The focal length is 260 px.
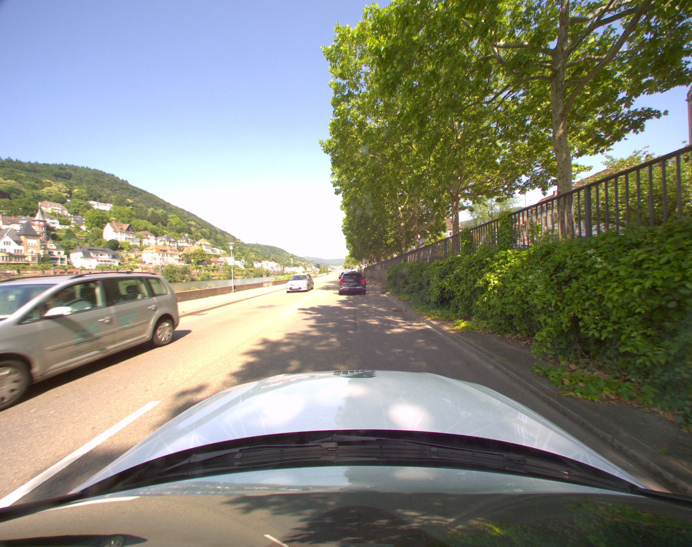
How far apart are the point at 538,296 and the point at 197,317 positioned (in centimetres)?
763

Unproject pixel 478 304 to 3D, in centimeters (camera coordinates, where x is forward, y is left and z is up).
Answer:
(587, -290, -74)

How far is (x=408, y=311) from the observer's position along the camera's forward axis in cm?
991

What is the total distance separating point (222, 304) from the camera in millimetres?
13663

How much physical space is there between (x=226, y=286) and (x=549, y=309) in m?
20.6

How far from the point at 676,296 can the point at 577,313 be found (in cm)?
95

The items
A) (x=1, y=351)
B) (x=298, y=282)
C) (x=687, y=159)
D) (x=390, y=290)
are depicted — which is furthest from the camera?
(x=298, y=282)

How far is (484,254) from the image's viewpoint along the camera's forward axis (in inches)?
246

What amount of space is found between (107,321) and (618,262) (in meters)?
7.33

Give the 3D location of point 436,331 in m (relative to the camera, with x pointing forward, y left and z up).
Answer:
(6.53, -2.15, -1.48)

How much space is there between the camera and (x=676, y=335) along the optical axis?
2.37 meters

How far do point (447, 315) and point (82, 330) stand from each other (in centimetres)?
771

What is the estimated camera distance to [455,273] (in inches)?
287

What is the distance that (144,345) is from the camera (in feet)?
18.4

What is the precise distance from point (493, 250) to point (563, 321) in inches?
114

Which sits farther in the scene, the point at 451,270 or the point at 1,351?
the point at 451,270

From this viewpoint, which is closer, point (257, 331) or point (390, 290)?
point (257, 331)

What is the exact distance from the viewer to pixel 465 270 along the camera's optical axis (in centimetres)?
677

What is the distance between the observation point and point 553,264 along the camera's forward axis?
12.8 feet

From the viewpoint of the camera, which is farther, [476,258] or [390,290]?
[390,290]

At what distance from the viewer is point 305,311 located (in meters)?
9.91

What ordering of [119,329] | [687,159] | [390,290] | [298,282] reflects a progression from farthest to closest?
[298,282] > [390,290] > [119,329] > [687,159]

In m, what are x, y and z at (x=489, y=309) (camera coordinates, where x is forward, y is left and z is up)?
(5.90, -3.16, -0.84)
